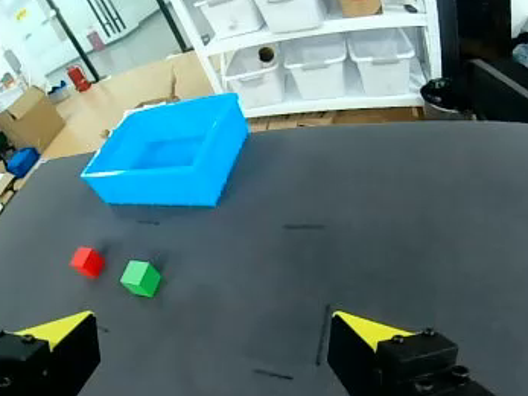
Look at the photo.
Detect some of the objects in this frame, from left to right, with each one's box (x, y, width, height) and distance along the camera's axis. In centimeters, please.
blue plastic bin: [6, 148, 34, 30]; 277.1 cm
red cube: [70, 247, 35, 32]; 40.4 cm
blue plastic bin: [81, 94, 167, 113]; 52.8 cm
green cube: [120, 260, 41, 37]; 34.4 cm
white metal shelf: [204, 11, 224, 44]; 102.5 cm
white storage bin: [224, 47, 61, 63]; 152.6 cm
white metal shelf: [243, 93, 180, 26]; 156.8 cm
white storage bin: [281, 35, 66, 66]; 135.1 cm
white storage bin: [347, 29, 76, 68]; 119.3 cm

